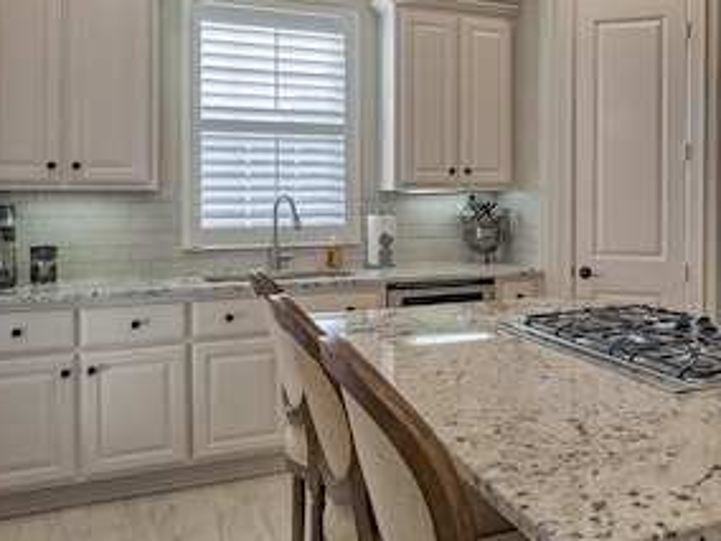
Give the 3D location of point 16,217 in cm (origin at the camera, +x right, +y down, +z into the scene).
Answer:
(-154, -27, 414)

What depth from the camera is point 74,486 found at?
12.8 ft

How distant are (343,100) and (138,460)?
2.09 metres

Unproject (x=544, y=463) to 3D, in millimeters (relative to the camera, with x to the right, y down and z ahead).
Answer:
(279, 289, 1192)

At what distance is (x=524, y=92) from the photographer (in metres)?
4.37

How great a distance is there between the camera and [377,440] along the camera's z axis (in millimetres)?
1188

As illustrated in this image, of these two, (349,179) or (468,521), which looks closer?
(468,521)

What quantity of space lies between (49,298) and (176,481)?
102cm

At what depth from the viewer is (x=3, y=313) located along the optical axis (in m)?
3.63

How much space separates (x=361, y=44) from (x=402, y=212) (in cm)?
99

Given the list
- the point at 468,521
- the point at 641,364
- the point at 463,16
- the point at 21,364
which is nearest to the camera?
the point at 468,521

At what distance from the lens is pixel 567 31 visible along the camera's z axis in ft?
13.0

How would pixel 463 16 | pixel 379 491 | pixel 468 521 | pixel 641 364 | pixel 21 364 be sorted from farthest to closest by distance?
pixel 463 16 > pixel 21 364 > pixel 641 364 > pixel 379 491 > pixel 468 521

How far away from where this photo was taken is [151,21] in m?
3.95

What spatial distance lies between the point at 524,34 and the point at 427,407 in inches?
131

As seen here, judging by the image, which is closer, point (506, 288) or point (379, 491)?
point (379, 491)

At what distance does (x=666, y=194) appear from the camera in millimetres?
3781

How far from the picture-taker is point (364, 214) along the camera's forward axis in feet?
15.2

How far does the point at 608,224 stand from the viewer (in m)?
3.97

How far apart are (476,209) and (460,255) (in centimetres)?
29

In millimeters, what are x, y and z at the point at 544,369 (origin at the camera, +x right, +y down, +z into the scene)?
(421, 226, 1791)

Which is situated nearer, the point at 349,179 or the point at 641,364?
the point at 641,364

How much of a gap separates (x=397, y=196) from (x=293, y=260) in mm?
696
